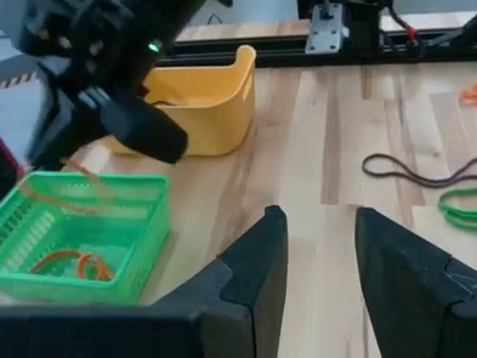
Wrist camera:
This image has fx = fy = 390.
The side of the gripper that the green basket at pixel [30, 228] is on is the left.
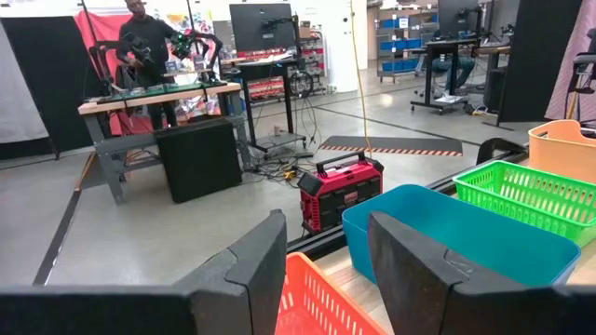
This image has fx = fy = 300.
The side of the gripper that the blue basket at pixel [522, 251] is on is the right.
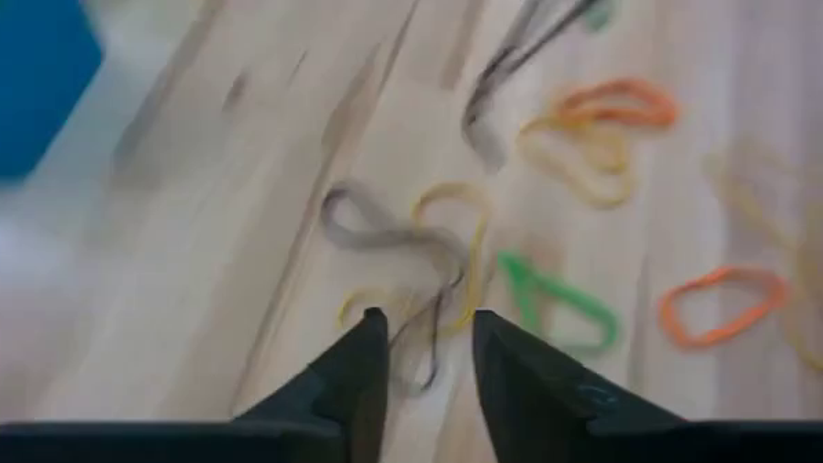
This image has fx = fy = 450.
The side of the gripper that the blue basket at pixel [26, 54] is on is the left.
